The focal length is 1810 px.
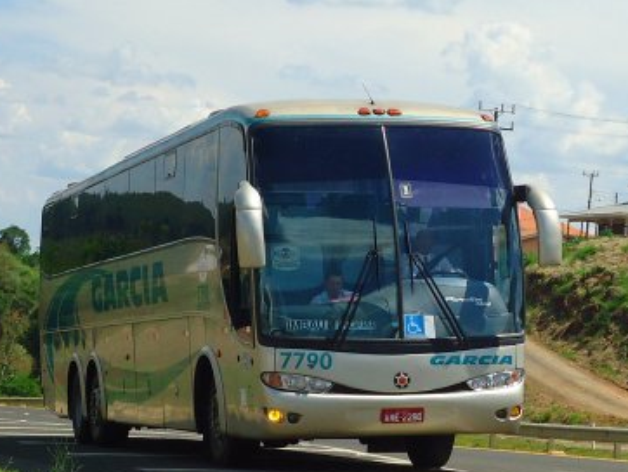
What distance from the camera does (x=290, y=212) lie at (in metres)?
17.5

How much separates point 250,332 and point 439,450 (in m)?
3.10

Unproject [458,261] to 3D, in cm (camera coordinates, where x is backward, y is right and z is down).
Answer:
(-1762, 141, 25)

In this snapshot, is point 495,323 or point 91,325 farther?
point 91,325

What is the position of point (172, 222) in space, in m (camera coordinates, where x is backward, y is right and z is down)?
(-21.07, -1.65, -0.15)

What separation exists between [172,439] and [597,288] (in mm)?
47267

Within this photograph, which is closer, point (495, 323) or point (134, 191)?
point (495, 323)

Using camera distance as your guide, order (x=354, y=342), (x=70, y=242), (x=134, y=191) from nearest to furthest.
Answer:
(x=354, y=342) < (x=134, y=191) < (x=70, y=242)

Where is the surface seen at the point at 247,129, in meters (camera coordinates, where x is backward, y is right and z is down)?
(-18.00, -0.67, -1.06)

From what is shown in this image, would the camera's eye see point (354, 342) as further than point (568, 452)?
No

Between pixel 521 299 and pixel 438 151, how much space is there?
66.6 inches

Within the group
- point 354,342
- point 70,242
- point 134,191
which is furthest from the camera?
point 70,242

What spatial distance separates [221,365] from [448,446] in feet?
8.73

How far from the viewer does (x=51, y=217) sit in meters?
30.1

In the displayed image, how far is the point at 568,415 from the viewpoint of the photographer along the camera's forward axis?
52.4 metres

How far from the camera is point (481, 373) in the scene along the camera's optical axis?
695 inches

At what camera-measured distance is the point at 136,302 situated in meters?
22.9

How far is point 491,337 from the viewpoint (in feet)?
58.1

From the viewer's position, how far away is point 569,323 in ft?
241

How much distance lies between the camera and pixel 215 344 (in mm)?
18977

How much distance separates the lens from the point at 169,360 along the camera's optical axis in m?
21.2

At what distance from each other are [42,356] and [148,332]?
337 inches

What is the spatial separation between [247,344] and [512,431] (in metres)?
2.84
